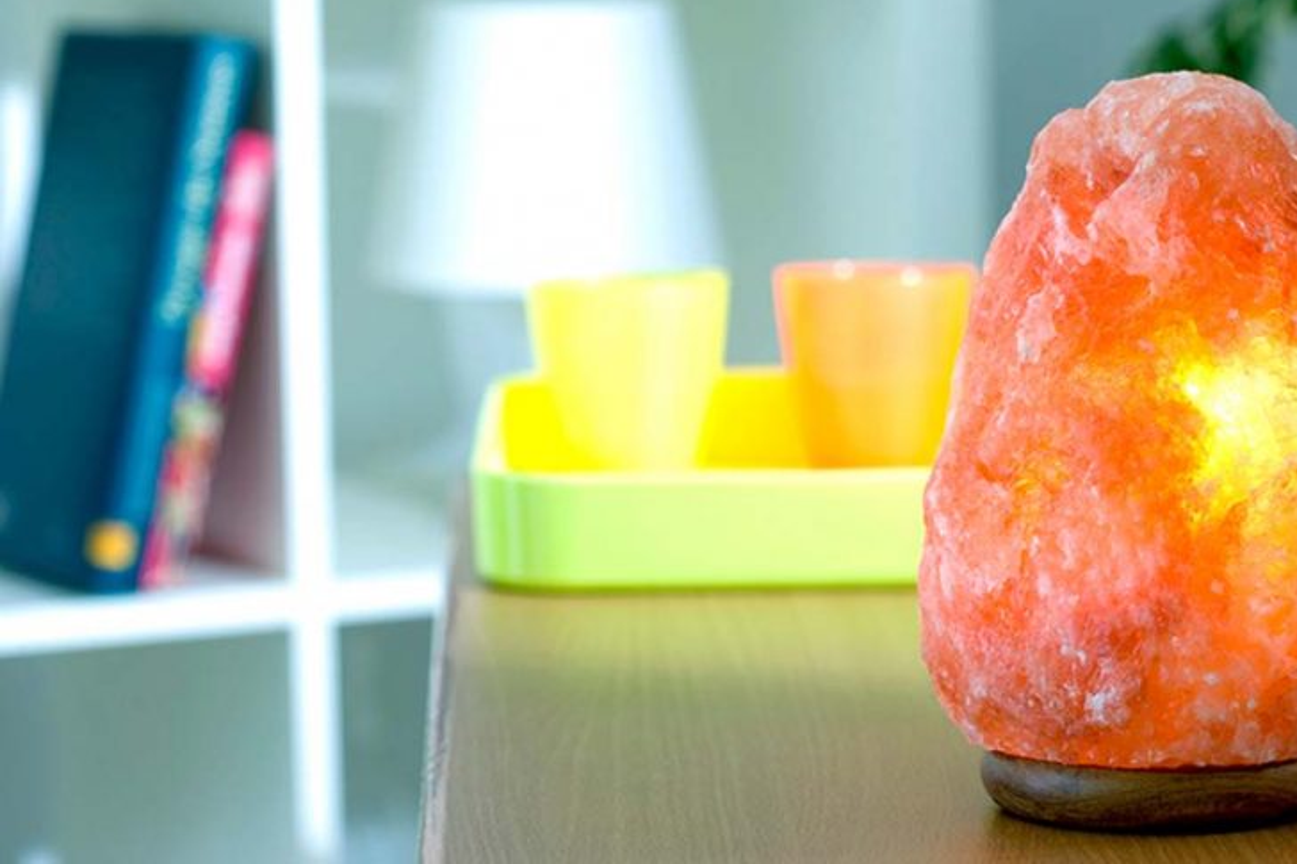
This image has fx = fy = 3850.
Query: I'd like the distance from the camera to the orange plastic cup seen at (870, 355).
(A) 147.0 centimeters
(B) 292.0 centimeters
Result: A
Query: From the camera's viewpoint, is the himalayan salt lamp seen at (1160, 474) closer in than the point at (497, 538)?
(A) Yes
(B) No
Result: A
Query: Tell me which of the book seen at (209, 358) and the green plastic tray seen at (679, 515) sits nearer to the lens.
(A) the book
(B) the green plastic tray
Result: B
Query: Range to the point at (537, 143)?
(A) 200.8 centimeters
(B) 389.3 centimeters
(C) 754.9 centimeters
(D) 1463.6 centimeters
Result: A
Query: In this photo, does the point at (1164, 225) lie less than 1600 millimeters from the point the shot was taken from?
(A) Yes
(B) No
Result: A
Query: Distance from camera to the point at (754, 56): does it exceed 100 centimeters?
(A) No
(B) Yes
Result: B
